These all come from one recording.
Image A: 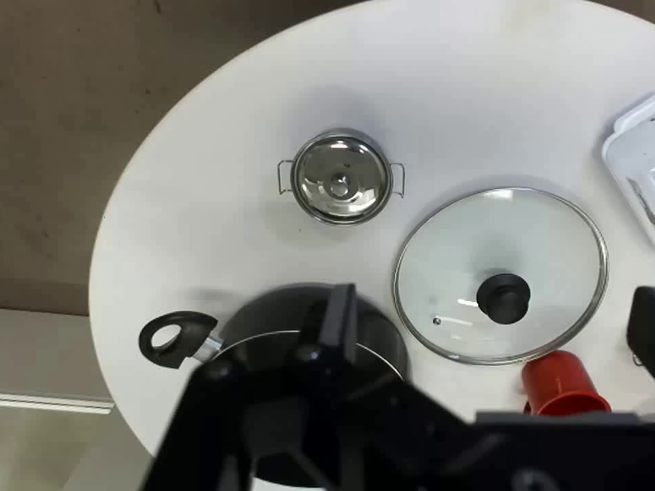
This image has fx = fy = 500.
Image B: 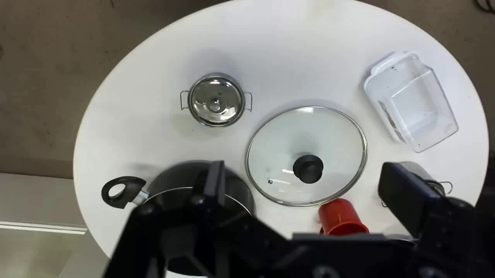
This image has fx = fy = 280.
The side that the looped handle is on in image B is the left.
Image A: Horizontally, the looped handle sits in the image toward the left.
